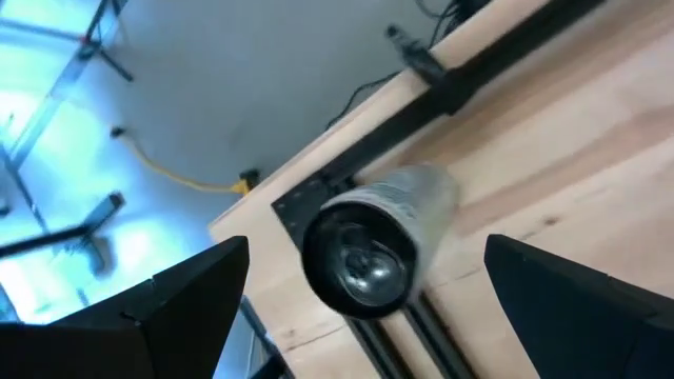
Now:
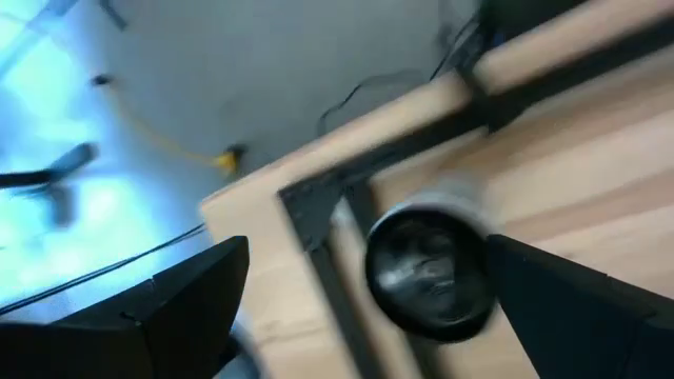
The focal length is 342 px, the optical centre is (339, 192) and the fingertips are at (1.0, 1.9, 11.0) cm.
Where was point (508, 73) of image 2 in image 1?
[461, 54]
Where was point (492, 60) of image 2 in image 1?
[442, 45]
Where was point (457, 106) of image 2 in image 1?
[418, 95]
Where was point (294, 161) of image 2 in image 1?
[286, 172]
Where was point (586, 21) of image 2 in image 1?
out of view
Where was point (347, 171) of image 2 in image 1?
[330, 173]
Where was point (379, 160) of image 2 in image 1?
[358, 158]
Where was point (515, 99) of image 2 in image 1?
[468, 79]
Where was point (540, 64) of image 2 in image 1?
[489, 40]
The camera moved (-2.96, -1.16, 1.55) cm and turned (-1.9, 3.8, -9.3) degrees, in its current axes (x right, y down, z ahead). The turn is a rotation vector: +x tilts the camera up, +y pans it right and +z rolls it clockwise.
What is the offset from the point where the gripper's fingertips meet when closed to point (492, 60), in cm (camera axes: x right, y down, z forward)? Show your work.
In image 1: (442, 45)
Lens distortion: small
With the camera's turn undone = (442, 45) rotated by (1.9, -3.8, 9.3) degrees = (442, 51)
Parallax in x = 442 − 492 = -50 px
Pixels from centre = 442 − 339 = 103 px
Depth = (focal length × move right − pixels from centre × move ahead) / parallax = (342 × (-2.96) − 103 × 1.55) / (-50) = (-1012.32 − 159.65) / (-50) = -1171.97 / (-50) = 23.4 cm
Right of the camera = (x − centre x) × depth / focal length = (492 − 339) × 23.4 / 342 = 10.5 cm
Down from the camera = (y − centre y) × depth / focal length = (60 − 192) × 23.4 / 342 = -9.0 cm
From the fingertips = (right, down, depth) − fingertips = (10.5, -9.0, 23.4) − (1.0, 1.9, 11.0) = (9.5, -10.9, 12.4) cm
Between the fingers? no
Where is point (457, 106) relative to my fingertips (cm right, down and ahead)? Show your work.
In image 1: (418, 95)
Lens distortion: small
With the camera's turn undone = (418, 95) rotated by (1.9, -3.8, 9.3) degrees = (411, 96)
Parallax in x = 411 − 457 = -46 px
Pixels from centre = 411 − 339 = 72 px
Depth = (focal length × move right − pixels from centre × move ahead) / parallax = (342 × (-2.96) − 72 × 1.55) / (-46) = (-1012.32 − 111.6) / (-46) = -1123.92 / (-46) = 24.4 cm
Right of the camera = (x − centre x) × depth / focal length = (457 − 339) × 24.4 / 342 = 8.4 cm
Down from the camera = (y − centre y) × depth / focal length = (106 − 192) × 24.4 / 342 = -6.1 cm
From the fingertips = (right, down, depth) − fingertips = (8.4, -6.1, 24.4) − (1.0, 1.9, 11.0) = (7.4, -8.0, 13.4) cm
Between the fingers? no
